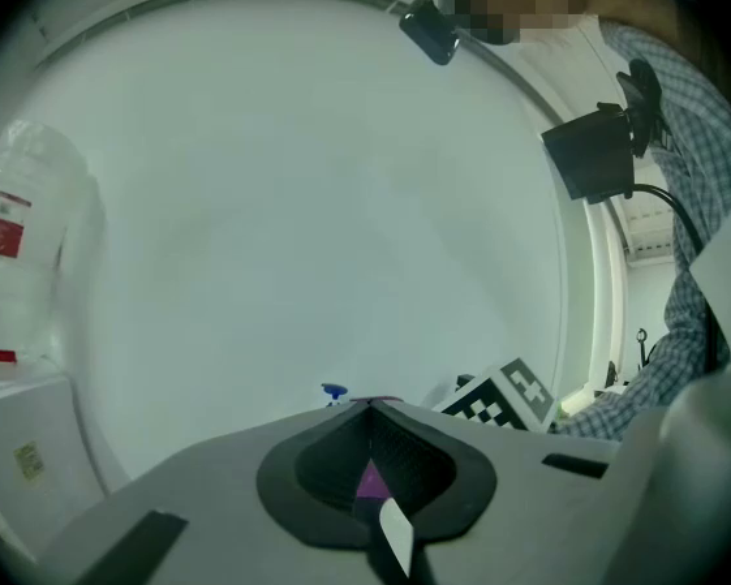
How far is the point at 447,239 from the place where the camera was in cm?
45.4

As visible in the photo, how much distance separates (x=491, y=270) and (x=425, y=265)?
232 mm

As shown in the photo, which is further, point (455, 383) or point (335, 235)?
point (455, 383)

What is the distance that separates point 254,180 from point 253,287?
208 mm

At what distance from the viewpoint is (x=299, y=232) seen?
1.120ft

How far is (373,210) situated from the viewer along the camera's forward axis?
1.297 feet

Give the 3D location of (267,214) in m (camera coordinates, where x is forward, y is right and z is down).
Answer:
(0.324, -0.176, -0.144)

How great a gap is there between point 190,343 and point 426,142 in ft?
2.36

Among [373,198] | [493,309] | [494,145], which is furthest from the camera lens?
[494,145]

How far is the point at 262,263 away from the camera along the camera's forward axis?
31.6 centimetres

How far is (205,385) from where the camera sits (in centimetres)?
25.9

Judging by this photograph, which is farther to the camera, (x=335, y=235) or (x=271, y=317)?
(x=335, y=235)

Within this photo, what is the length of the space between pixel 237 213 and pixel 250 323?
201 mm

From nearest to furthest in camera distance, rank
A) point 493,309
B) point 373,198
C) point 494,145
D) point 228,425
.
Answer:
1. point 228,425
2. point 373,198
3. point 493,309
4. point 494,145

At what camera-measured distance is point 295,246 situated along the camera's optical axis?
1.107ft

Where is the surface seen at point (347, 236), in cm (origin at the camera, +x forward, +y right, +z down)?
(37.2, -3.5, -10.9)

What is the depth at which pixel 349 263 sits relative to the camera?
14.56 inches

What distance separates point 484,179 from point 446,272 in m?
0.38

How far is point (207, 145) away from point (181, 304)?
0.33 metres

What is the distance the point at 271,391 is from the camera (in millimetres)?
300

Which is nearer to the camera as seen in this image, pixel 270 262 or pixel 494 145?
pixel 270 262

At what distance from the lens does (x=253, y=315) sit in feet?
0.99

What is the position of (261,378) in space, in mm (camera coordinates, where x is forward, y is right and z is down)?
(296, -179, 147)
